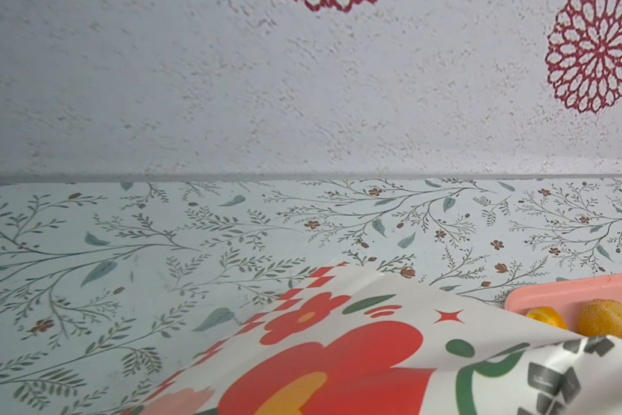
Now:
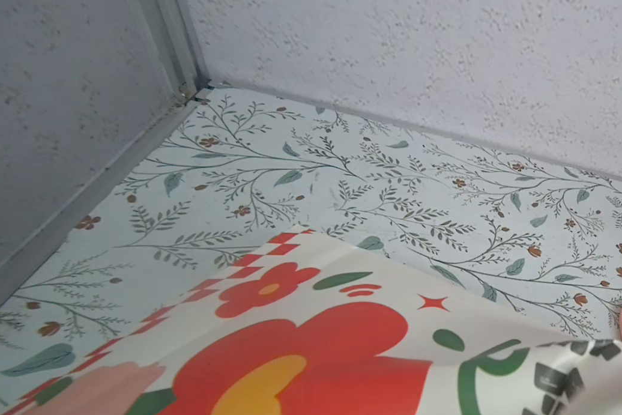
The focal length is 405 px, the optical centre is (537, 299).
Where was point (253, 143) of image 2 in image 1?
[42, 243]
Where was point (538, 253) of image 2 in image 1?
[412, 273]
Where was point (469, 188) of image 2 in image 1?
[324, 227]
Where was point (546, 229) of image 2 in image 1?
[416, 247]
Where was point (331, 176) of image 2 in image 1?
[155, 256]
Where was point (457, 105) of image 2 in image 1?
[291, 143]
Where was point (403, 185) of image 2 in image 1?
[246, 244]
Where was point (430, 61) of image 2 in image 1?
[245, 104]
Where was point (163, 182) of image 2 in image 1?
out of view
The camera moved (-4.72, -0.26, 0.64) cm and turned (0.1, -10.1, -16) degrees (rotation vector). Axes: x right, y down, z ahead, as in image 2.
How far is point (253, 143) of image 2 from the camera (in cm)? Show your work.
Match in image 1: (42, 243)
Lens distortion: small, but non-square pixels can throw off triangulation
Estimated depth ≈ 44.0 cm
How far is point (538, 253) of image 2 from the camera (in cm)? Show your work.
Match in image 1: (412, 273)
Lens distortion: small
Corrected for the turn = (412, 273) rotated by (-0.1, 10.1, 16) degrees = (497, 252)
Parallax in x = 497 - 538 = -41 px
Pixels from centre = 497 - 537 = -40 px
Depth = (focal length * move right - pixels from centre * move ahead) / parallax = (405 * (-4.72) - (-40) * 0.64) / (-41) = (-1911.6 - (-25.6)) / (-41) = -1886 / (-41) = 46.0 cm
